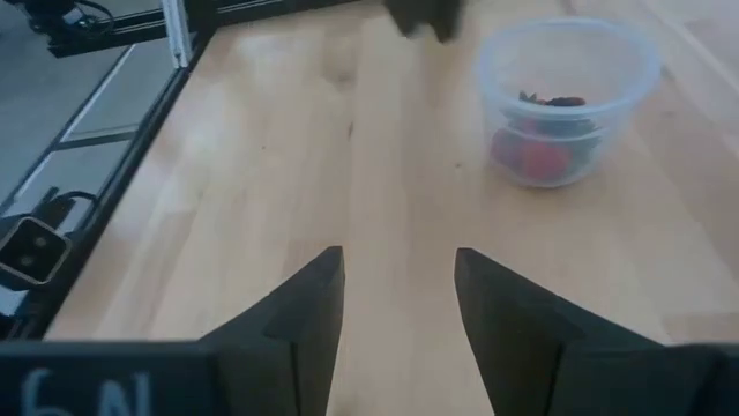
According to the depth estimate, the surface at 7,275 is 27.4 cm from the camera.
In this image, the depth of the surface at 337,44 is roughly 47.8 cm.
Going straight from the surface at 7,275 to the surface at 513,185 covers 38.7 cm.
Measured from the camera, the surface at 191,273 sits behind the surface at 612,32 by 4.2 cm.
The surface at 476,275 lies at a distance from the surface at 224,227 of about 27.2 cm.
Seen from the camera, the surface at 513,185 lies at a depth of 28.6 cm.
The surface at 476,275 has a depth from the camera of 9.3 cm.
